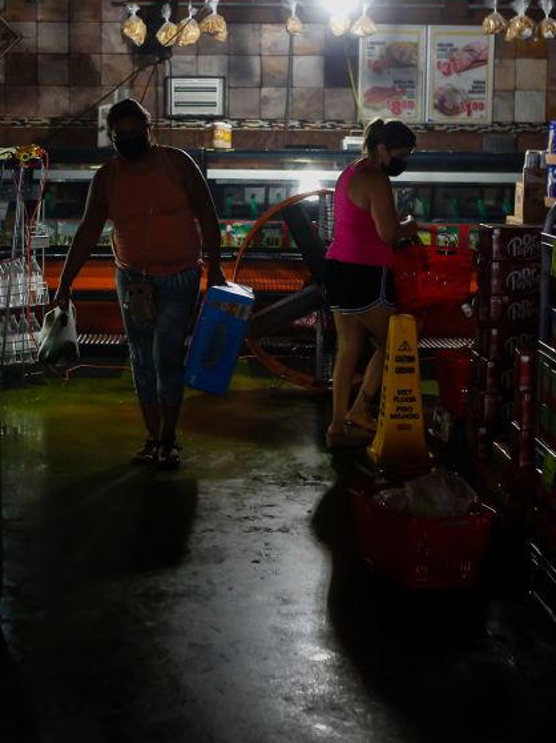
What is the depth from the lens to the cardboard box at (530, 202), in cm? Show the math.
Edges: (528, 180), (528, 225)
Real size across the line of sight ≈ 24.3 cm
Size in the image = 225 − 180 = 45 px
Focal length ≈ 1240 px
Distance from the camera = focal length × real size / size in the image = 1240 × 24.3 / 45 = 669.6 cm
